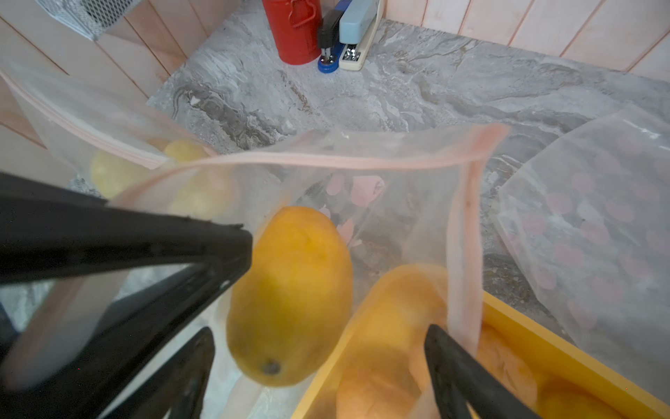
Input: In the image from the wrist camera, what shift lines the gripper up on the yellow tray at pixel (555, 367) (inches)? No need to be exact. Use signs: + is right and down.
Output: (7, 4)
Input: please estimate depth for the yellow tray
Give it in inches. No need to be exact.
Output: 7
